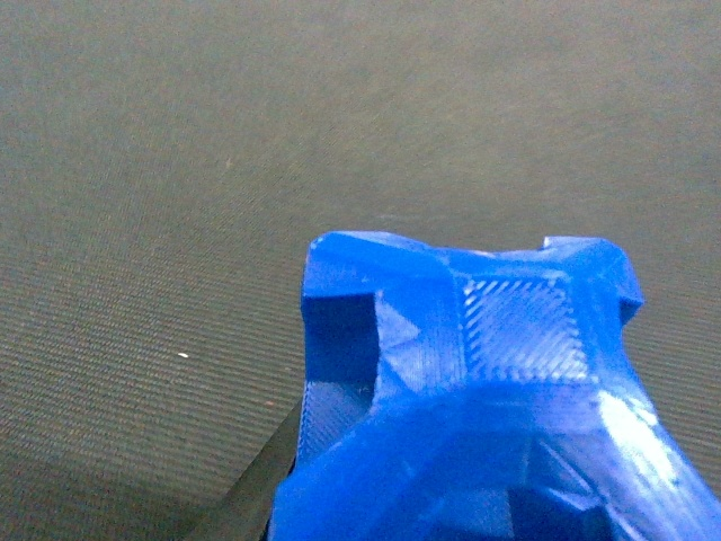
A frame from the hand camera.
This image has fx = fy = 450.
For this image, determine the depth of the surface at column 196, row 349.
About 0.184 m.

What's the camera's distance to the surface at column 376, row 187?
About 0.245 m.

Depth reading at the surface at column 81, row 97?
About 0.292 m.

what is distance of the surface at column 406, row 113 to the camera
About 0.295 m.

